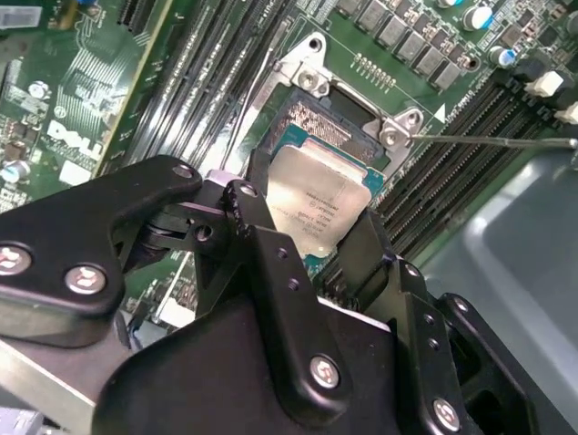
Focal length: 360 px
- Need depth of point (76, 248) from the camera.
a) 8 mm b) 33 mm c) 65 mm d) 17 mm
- c
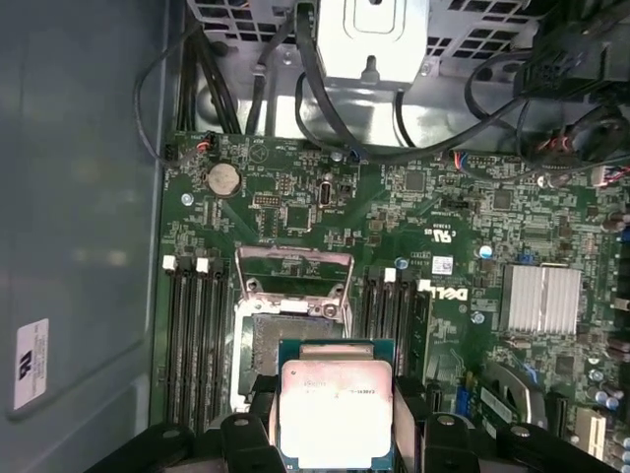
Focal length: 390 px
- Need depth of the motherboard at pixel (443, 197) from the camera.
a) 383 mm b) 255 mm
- b
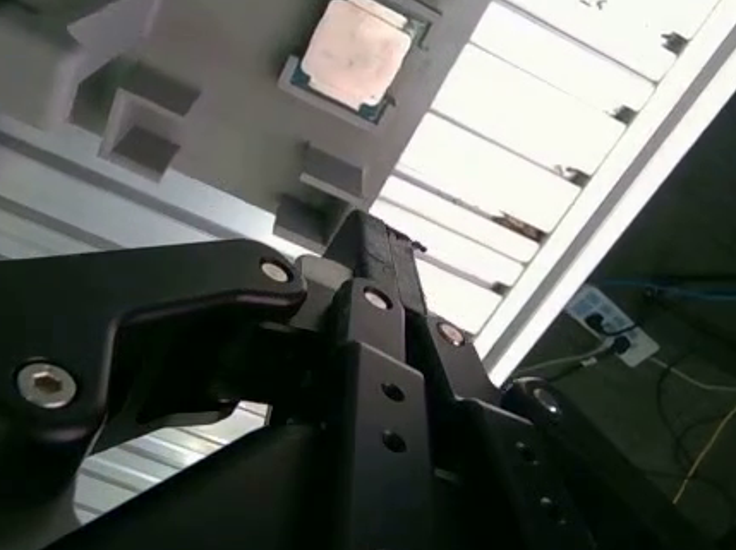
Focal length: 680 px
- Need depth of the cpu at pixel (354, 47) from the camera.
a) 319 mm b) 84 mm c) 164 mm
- a
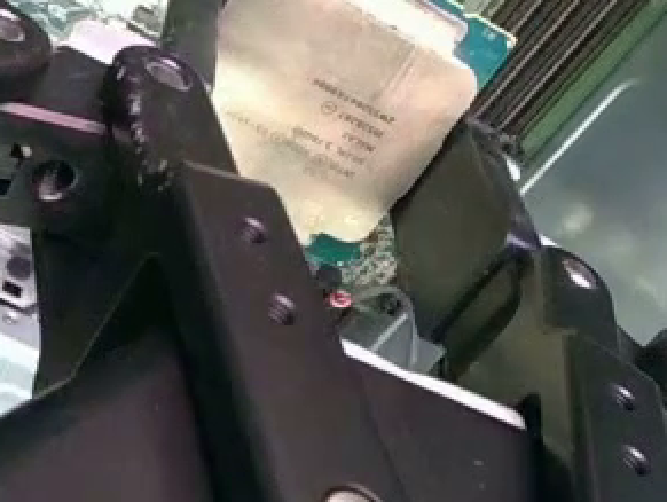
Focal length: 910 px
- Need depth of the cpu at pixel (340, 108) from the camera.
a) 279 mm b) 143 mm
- b
